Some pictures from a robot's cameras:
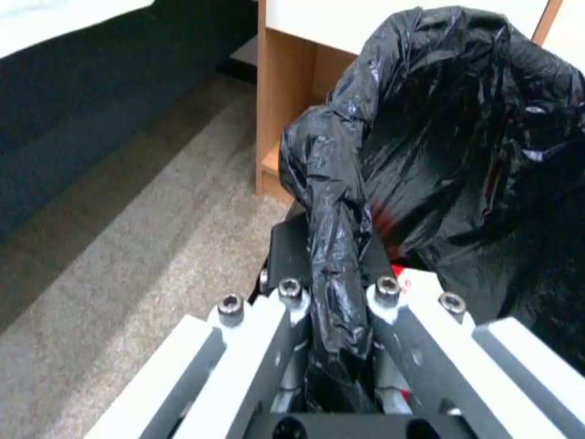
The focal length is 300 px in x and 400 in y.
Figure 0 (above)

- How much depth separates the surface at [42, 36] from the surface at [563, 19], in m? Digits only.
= 0.114
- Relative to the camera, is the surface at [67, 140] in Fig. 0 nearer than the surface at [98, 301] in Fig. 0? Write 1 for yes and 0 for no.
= 1
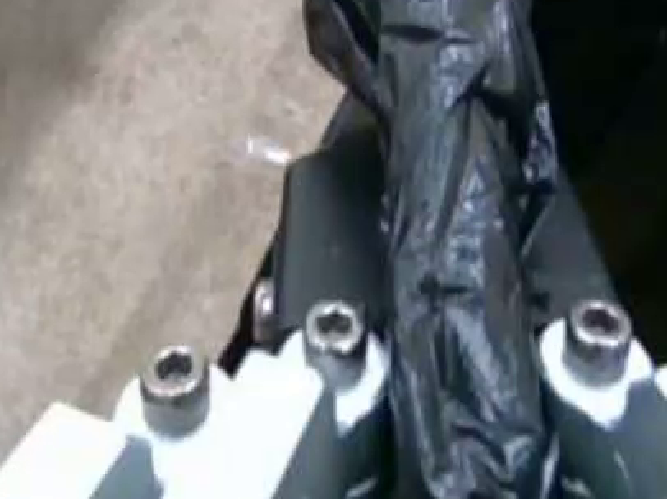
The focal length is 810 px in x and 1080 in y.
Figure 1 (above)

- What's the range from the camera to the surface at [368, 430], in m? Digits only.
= 0.091
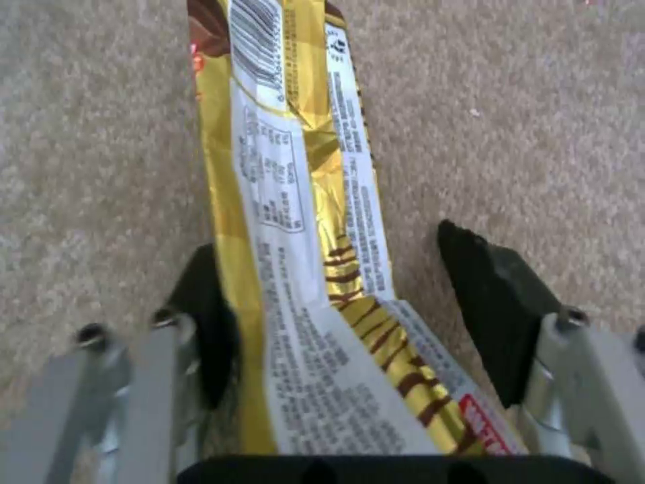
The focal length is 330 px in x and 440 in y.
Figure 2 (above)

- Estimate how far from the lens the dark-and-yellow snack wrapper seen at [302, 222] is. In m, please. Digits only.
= 0.121
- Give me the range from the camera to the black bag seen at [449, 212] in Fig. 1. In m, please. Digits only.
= 0.090
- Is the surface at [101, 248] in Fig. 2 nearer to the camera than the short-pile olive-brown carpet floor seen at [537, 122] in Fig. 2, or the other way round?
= surface at [101, 248] in Fig. 2
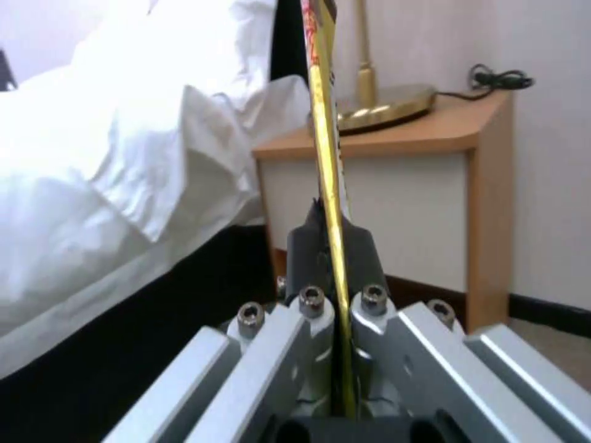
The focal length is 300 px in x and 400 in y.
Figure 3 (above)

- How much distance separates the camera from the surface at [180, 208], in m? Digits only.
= 0.475
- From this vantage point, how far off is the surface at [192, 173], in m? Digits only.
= 0.457
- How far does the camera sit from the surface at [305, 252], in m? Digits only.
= 0.118
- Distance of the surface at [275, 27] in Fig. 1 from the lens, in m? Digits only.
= 0.754
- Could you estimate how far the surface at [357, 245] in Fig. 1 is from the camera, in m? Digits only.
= 0.110
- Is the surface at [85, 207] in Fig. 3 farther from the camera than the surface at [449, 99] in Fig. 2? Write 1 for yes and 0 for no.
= 1
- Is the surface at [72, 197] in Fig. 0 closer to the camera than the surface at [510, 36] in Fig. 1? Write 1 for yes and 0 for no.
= 0
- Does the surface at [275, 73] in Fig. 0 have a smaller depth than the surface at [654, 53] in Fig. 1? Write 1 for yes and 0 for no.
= 0
